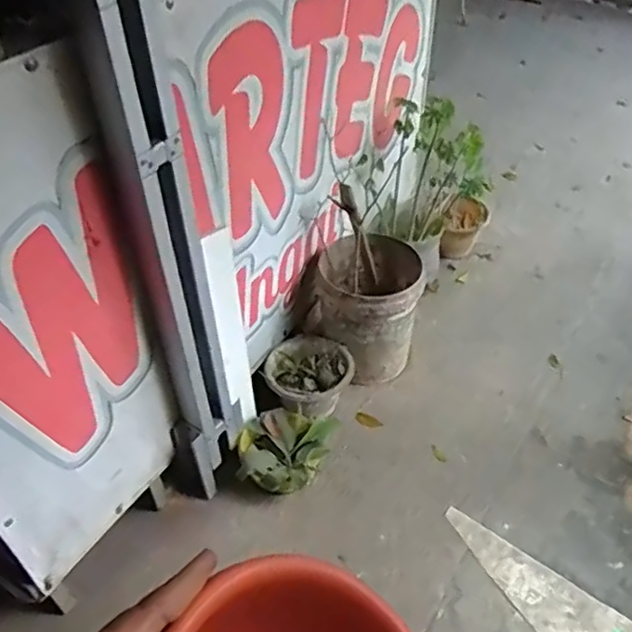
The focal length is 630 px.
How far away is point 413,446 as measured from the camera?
176.0 centimetres

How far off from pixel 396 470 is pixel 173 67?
44.03 inches

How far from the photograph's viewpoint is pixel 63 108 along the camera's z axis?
38.54 inches

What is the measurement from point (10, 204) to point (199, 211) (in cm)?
42.5

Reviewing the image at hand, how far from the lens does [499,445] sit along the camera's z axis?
175.0cm

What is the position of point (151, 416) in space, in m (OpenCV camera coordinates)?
(-0.363, 0.227, 1.391)

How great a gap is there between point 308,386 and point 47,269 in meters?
0.87

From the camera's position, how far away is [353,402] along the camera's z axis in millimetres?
1821

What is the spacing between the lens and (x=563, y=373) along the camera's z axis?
76.25 inches

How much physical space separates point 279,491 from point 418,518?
14.93 inches

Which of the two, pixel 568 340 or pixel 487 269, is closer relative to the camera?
pixel 568 340

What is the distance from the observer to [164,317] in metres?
1.32

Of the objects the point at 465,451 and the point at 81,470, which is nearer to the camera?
the point at 81,470

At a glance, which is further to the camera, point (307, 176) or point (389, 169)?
point (389, 169)

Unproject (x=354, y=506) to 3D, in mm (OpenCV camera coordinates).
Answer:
(103, 511, 1653)

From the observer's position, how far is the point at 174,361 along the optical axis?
137.9 cm

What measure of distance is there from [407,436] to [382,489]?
0.607 ft

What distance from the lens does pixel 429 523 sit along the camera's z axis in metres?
1.60

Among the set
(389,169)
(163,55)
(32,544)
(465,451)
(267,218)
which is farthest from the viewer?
(389,169)

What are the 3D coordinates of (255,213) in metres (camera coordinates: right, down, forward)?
(-0.142, -0.235, 1.522)

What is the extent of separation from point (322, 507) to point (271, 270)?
64.3 cm

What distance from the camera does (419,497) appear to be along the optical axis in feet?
5.42

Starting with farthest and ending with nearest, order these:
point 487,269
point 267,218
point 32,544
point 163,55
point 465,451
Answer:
point 487,269
point 465,451
point 267,218
point 32,544
point 163,55
